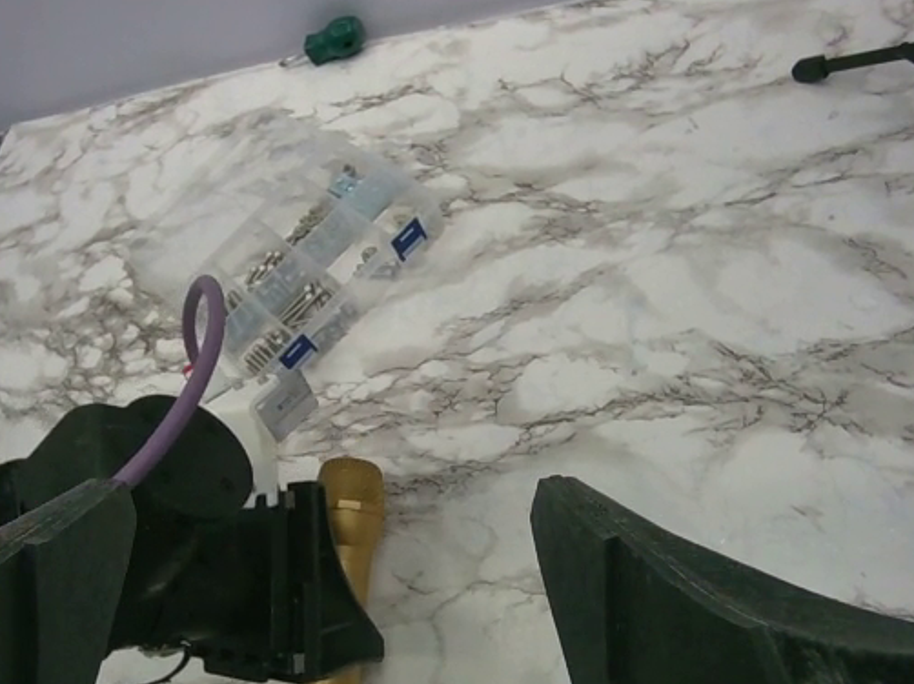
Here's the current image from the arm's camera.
How far away from the viewer does the gold microphone sit?
Answer: The camera is 0.442 metres from the gold microphone.
